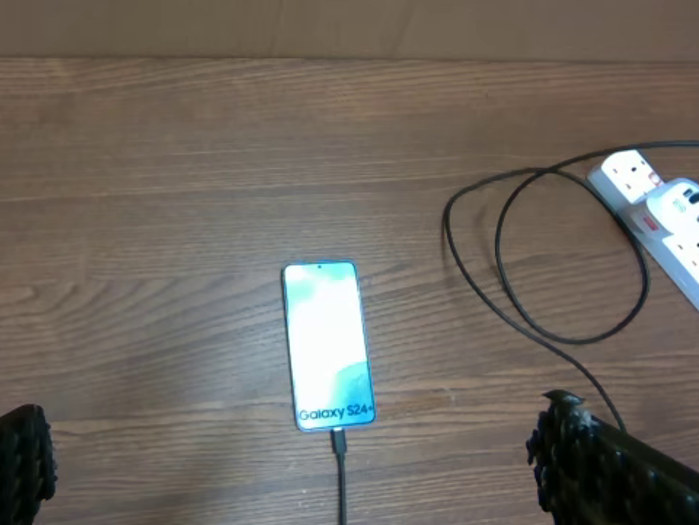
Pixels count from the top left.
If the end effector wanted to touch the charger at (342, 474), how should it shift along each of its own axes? 2.3 inches to the right, 11.4 inches down, 9.1 inches forward
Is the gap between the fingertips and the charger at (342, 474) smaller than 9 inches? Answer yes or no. no
